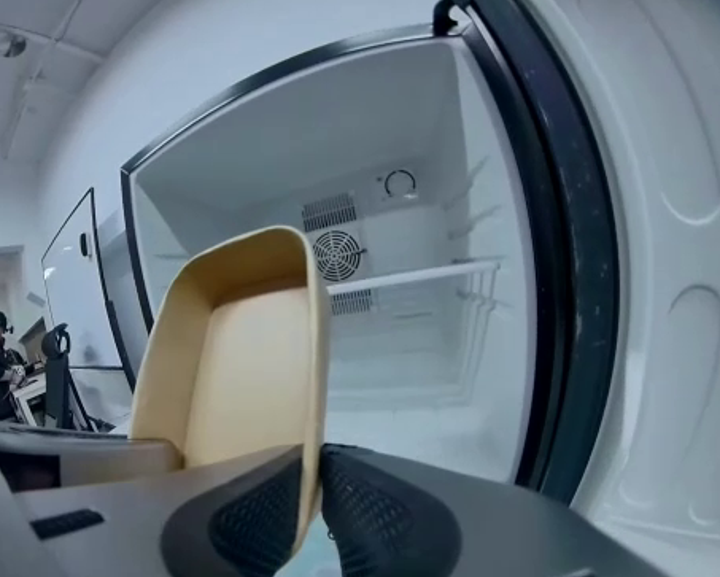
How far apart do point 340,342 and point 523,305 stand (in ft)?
0.986

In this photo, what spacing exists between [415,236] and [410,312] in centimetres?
12.0

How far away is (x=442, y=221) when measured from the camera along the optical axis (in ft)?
1.187

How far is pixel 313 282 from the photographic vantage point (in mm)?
119

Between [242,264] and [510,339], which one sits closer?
[242,264]

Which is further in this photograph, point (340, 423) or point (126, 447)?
point (340, 423)

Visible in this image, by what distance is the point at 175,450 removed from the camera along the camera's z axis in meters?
0.102

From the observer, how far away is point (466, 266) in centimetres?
21.5

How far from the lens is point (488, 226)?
0.213m

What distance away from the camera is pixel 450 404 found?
13.91 inches

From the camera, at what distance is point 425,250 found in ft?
1.228

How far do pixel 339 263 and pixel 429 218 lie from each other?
0.513 ft

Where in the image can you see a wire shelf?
(418, 278)

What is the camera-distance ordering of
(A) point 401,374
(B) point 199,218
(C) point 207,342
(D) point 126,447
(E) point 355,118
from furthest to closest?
1. (A) point 401,374
2. (B) point 199,218
3. (E) point 355,118
4. (C) point 207,342
5. (D) point 126,447

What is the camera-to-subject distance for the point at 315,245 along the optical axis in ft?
1.299

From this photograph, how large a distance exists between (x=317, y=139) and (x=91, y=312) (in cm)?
140.8

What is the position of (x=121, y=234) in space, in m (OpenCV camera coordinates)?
(-1.089, -0.308, 0.796)

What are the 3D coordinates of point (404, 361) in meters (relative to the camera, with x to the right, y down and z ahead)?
(0.079, 0.123, 0.399)
